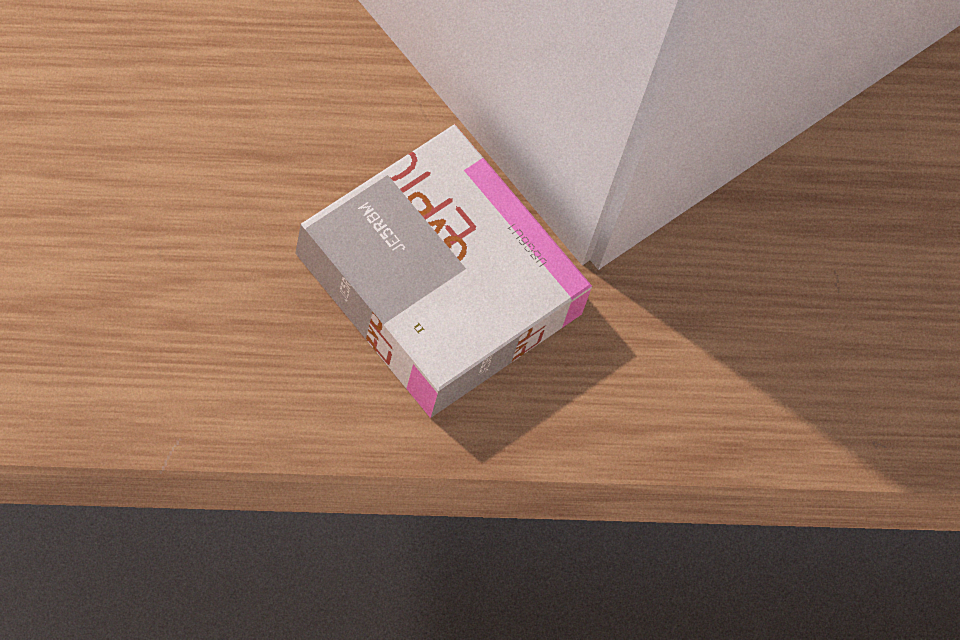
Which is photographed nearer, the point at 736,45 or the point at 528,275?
the point at 736,45

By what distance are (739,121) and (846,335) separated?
86mm

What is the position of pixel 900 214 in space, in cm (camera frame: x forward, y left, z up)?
(118.2, -14.4, 3.6)

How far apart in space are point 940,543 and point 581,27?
38.98 inches

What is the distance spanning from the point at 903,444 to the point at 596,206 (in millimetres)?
131

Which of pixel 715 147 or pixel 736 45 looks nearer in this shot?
pixel 736 45

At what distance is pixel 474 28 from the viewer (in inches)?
44.24

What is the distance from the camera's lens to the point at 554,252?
3.713 feet

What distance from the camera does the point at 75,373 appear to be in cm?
111.7

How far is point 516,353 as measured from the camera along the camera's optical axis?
3.718 ft

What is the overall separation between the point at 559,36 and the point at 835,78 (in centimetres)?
13.0

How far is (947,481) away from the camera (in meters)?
1.142

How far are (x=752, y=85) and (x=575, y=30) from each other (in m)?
0.072

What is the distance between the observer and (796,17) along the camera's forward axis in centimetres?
107.5

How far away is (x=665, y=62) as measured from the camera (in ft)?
3.391

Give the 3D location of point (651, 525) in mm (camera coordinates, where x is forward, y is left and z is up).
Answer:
(1976, -98, -118)

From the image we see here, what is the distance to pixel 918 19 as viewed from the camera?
3.849ft

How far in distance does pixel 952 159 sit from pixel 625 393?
0.493 feet

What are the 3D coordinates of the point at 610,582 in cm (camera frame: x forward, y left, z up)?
(195.8, -7.4, -14.9)

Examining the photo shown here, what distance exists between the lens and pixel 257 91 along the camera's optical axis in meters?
1.169

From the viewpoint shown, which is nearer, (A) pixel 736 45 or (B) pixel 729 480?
(A) pixel 736 45
